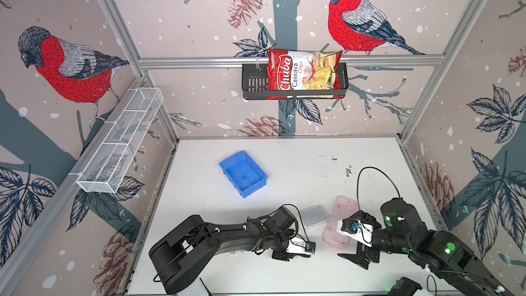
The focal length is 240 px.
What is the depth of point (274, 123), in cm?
122.6
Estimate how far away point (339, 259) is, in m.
0.855
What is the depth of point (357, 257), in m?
0.592
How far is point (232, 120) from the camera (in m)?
1.207
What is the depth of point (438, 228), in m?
0.943
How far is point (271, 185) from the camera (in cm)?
104.8
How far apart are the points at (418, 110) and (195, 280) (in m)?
1.153
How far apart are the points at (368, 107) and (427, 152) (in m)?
0.333
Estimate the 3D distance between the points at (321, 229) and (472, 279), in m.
0.511
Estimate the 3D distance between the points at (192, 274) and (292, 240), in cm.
36.9
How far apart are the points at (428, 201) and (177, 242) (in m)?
1.031
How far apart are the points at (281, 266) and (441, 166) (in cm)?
77.1
